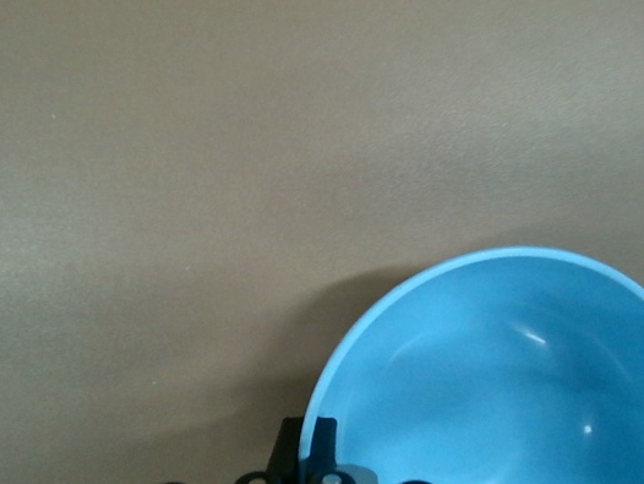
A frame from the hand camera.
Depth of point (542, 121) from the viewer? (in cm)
Maybe 19.0 cm.
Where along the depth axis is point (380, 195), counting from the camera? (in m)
It's 0.183 m away.
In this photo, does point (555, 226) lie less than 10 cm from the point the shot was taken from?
No.
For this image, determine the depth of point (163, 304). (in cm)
Estimated at 17.5 cm.
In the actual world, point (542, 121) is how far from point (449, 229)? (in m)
Best guess: 0.058 m.
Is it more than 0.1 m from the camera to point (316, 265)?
Yes.
